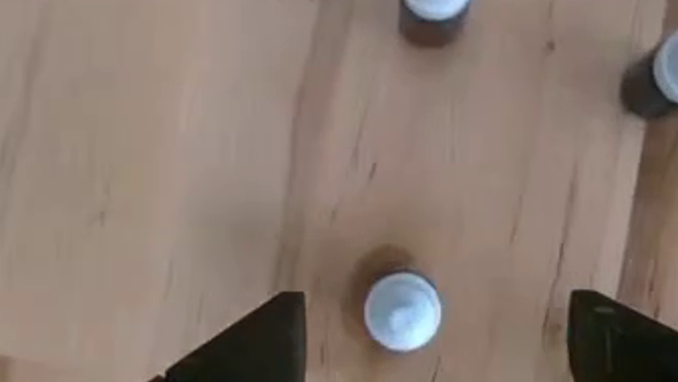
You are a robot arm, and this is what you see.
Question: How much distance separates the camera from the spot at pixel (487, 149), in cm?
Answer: 18.5cm

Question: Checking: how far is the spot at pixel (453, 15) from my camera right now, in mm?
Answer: 162mm

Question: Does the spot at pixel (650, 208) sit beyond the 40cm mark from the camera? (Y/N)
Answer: N

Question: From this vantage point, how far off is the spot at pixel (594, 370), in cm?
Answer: 9.1cm

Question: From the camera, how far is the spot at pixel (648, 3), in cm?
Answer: 18.4cm

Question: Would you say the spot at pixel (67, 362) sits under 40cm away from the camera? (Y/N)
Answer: Y

